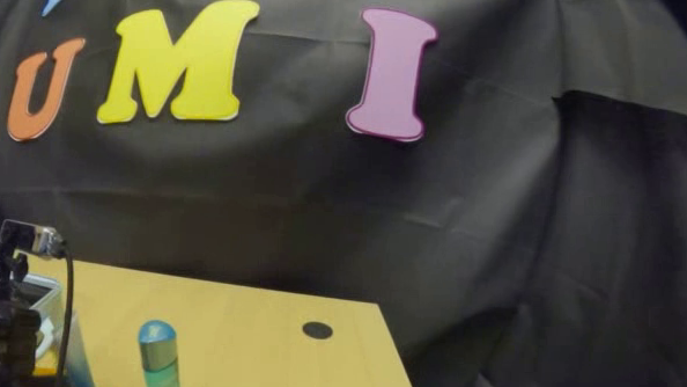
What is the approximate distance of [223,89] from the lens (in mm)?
734

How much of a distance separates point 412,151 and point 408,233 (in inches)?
7.75

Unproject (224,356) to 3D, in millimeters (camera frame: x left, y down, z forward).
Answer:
(173, 259, 482)

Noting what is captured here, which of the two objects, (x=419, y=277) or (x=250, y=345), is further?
(x=419, y=277)

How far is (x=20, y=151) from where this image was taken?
69.0 centimetres

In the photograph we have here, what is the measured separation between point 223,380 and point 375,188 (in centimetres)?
50.9

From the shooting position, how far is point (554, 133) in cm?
82.8

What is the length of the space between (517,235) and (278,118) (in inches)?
23.68

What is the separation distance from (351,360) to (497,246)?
0.480m

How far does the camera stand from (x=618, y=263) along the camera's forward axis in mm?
621

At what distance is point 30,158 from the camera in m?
0.704

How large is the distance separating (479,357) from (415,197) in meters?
0.497

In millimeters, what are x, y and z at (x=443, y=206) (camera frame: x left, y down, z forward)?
(-214, 23, 807)

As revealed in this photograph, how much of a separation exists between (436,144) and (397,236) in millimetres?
241

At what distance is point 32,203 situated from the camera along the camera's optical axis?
2.347ft

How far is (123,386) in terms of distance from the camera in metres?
0.358

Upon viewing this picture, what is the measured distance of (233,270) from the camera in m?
0.764

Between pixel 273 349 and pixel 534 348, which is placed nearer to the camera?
pixel 273 349

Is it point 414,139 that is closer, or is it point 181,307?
point 181,307

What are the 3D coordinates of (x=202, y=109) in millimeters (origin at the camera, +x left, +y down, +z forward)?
(272, -212, 733)

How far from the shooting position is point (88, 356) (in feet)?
1.322
